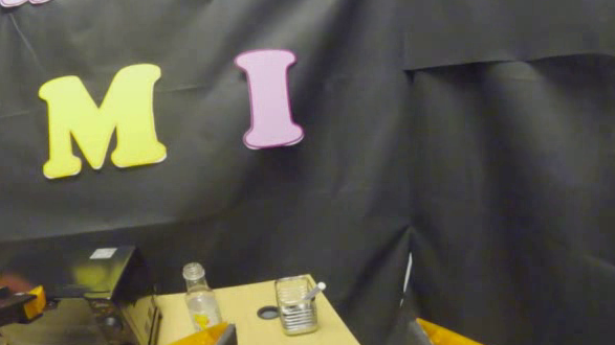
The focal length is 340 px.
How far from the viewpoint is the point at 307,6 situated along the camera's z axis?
893 millimetres

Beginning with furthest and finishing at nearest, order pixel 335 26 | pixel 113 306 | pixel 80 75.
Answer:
pixel 335 26 > pixel 80 75 > pixel 113 306

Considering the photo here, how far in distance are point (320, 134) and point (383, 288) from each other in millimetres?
636

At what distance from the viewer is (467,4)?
27.16 inches

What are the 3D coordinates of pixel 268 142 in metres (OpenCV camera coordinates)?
(-0.104, -0.092, 0.894)

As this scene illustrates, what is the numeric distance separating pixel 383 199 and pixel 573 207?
1.967 feet

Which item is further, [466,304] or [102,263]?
[466,304]

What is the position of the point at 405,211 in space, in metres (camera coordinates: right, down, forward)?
(0.325, 0.144, 1.061)

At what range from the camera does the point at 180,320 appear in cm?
64.5

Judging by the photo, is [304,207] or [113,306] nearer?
[113,306]

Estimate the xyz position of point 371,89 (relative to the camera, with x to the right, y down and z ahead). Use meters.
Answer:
(0.192, -0.290, 0.978)

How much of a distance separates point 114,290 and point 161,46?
0.693m

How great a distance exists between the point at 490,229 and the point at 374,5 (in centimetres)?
84.1

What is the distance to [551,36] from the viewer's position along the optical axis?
483 mm

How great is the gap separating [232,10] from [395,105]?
586 mm

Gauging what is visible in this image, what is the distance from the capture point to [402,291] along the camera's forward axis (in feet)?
3.633

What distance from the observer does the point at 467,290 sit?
806mm

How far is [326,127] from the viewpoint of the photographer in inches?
37.48

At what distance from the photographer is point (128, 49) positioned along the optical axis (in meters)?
0.754

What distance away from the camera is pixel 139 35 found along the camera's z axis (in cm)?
75.8

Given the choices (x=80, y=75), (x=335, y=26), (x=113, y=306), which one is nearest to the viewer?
(x=113, y=306)

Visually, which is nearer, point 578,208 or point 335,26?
point 578,208

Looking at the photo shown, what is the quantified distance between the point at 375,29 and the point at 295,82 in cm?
34.2
